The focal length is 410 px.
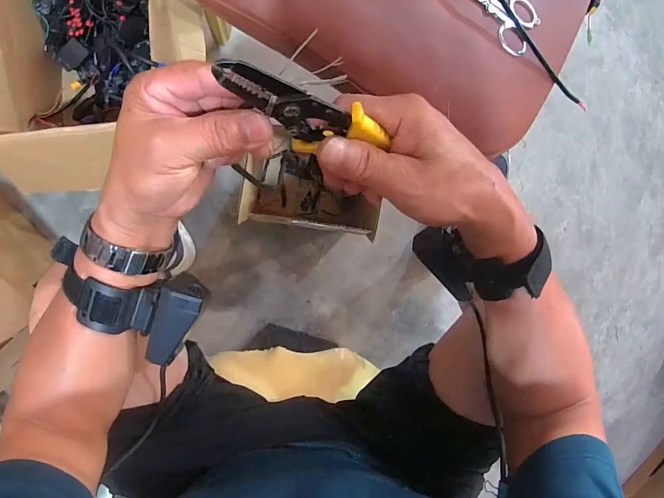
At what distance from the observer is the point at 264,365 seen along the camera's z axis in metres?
0.59

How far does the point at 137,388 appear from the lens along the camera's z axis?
0.35m

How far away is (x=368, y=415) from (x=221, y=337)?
47.3cm

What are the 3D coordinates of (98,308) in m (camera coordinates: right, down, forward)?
(-0.155, 0.043, 0.245)

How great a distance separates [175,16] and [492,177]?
1.533ft

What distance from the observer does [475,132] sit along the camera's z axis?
33.4cm

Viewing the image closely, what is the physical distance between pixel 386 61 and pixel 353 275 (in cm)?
56.5

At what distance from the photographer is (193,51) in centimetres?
52.3

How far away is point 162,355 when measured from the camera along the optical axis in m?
0.28

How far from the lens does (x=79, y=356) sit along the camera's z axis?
24.9 centimetres

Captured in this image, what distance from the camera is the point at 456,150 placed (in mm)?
239

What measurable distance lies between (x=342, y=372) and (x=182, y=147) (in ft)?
1.55

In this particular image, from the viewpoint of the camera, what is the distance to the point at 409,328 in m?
0.89

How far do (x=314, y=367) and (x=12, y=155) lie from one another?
543 mm

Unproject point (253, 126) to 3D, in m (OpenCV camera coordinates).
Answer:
(-0.042, -0.067, 0.216)

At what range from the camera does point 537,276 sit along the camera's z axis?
263 millimetres

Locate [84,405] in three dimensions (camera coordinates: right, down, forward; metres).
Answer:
(-0.177, 0.123, 0.252)
